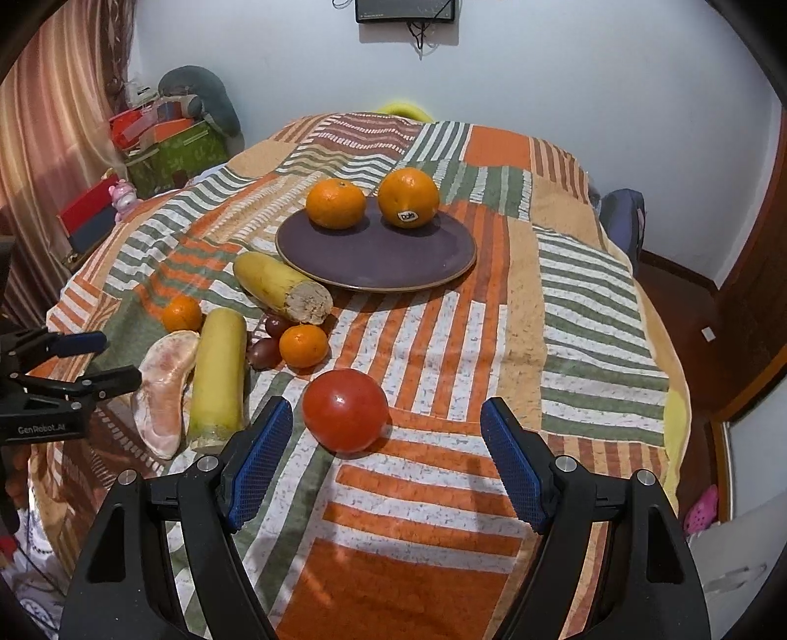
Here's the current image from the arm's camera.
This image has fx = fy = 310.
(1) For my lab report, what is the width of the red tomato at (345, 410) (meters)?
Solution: Something like 0.046 meters.
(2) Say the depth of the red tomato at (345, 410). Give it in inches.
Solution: 6.0 inches, roughly.
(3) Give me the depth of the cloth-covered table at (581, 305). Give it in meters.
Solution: It's 0.236 meters away.
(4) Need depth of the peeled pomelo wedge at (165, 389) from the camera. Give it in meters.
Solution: The peeled pomelo wedge at (165, 389) sits about 0.172 meters away.
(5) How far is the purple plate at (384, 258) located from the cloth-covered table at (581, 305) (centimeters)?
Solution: ~19.1 centimeters
